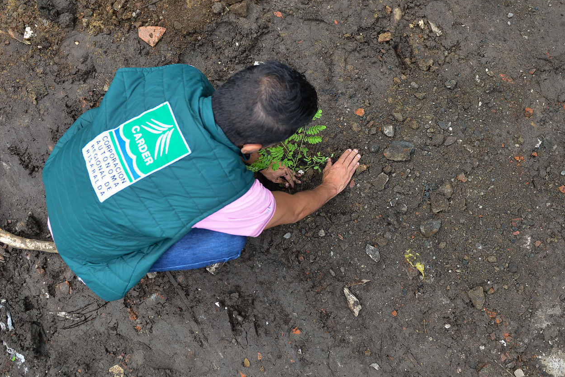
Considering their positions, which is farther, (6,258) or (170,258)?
(6,258)

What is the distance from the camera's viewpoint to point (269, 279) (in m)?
3.08

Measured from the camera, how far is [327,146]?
10.2 feet

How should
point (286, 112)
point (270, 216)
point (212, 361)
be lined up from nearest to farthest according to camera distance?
point (286, 112) → point (270, 216) → point (212, 361)

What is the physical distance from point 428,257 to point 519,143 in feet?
3.77

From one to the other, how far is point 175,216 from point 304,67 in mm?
1809

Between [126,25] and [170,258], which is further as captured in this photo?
[126,25]

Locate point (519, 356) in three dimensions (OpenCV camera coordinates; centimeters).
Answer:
(177, 126, 283)

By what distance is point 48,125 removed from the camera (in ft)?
10.7

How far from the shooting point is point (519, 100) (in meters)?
3.01

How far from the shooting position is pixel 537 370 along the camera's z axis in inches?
110

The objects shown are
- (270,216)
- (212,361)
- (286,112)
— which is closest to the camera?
(286,112)

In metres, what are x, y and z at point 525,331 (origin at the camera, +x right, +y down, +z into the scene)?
(1.82, 1.07, 2.84)

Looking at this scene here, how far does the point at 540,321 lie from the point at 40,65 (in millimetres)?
4563

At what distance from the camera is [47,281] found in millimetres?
3121

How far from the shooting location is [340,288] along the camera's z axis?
3012 mm

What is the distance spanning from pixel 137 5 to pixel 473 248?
3.46m

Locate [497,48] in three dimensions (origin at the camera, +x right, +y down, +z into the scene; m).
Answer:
(1.75, -1.14, 3.06)

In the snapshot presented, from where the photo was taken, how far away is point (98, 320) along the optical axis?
309 centimetres

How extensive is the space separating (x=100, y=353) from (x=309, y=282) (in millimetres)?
1771

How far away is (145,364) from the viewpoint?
3.03 metres

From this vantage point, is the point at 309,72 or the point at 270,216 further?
the point at 309,72

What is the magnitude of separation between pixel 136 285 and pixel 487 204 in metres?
2.86
